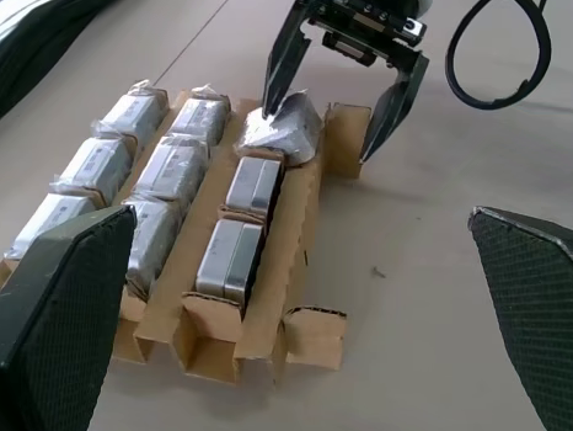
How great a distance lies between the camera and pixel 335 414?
210 millimetres

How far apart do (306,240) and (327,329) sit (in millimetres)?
58

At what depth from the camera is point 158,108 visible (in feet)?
0.993

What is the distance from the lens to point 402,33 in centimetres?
26.4

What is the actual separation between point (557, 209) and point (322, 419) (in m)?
0.189

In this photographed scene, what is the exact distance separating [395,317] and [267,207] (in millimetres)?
83

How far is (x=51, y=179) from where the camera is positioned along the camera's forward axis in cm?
31.8

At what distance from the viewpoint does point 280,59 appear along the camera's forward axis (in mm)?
264

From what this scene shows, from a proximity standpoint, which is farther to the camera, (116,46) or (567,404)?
(116,46)

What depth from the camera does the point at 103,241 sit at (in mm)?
83

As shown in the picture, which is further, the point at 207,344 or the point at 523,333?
the point at 207,344

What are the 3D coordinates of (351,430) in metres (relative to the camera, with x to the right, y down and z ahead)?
(0.026, 0.089, 0.206)

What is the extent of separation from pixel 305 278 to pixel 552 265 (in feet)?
0.615

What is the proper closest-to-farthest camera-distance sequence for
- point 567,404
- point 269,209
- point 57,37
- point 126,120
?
1. point 567,404
2. point 269,209
3. point 126,120
4. point 57,37

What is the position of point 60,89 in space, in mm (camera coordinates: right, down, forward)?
(-194, -109, 398)

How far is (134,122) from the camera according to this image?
283mm

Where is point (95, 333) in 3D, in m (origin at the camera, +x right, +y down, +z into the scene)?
(-0.032, 0.019, 0.079)

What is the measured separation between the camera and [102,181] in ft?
0.819

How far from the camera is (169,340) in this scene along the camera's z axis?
0.656 feet

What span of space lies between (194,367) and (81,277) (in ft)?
0.524

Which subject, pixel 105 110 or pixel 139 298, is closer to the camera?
pixel 139 298

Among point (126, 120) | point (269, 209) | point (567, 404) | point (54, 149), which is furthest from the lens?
point (54, 149)

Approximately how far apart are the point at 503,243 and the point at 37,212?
8.26 inches
